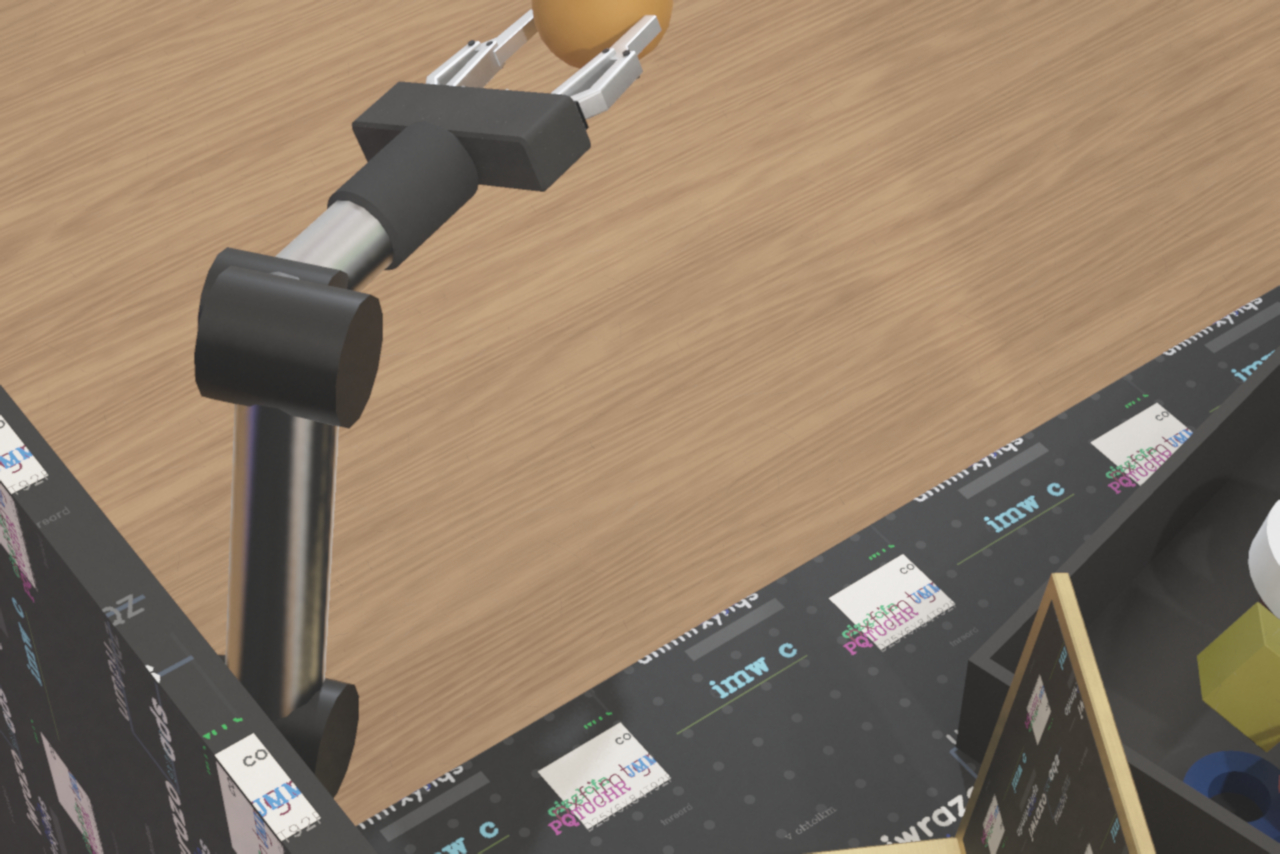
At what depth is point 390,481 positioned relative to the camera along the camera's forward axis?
2.70m

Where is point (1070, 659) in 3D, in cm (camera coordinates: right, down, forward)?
(19.2, 10.4, 120.5)

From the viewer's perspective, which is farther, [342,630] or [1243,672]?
[342,630]

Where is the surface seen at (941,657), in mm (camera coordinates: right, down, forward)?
(164, 126, 1469)

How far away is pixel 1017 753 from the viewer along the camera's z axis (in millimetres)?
1277

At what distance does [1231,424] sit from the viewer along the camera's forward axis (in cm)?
150.2

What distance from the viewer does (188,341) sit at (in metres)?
2.84

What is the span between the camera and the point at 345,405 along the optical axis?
112.0 cm

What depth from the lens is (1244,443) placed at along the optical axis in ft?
5.05

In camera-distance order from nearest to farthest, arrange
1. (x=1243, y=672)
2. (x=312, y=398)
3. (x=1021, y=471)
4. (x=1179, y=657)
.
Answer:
1. (x=312, y=398)
2. (x=1243, y=672)
3. (x=1179, y=657)
4. (x=1021, y=471)

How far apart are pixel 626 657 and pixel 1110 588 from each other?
3.659 feet

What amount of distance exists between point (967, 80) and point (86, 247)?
1023mm

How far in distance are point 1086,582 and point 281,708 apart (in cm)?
46.9

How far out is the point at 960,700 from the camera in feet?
4.75

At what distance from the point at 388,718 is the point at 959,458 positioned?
0.65 m

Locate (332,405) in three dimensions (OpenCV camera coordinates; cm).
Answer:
(-12.6, -0.9, 110.8)

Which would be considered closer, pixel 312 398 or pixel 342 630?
pixel 312 398

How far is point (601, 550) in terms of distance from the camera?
8.666 feet

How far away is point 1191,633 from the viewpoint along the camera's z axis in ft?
4.84

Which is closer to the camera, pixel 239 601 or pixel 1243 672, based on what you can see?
pixel 239 601

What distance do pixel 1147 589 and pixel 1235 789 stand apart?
140mm

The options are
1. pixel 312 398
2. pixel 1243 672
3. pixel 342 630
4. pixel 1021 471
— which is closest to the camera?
pixel 312 398

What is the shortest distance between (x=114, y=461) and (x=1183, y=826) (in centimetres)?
161.2
